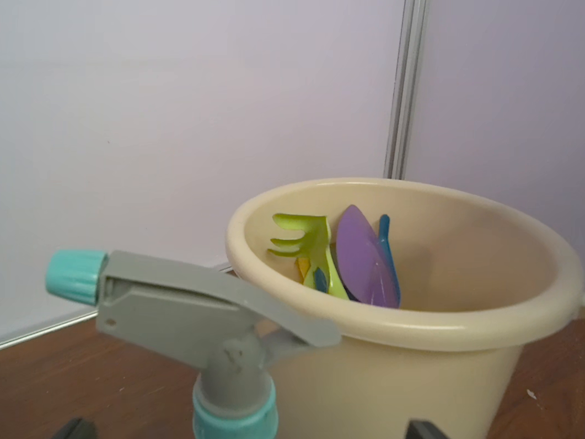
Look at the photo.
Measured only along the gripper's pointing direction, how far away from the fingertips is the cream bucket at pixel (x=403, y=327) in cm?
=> 6.6 centimetres
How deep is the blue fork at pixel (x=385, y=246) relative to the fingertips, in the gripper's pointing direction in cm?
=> 21.9 centimetres
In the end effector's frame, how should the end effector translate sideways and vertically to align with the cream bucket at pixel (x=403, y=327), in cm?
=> right by 7.2 centimetres; down by 3.1 centimetres
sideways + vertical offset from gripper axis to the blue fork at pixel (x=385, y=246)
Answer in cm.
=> right by 12.5 centimetres; down by 8.7 centimetres
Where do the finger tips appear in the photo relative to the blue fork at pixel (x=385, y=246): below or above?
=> below
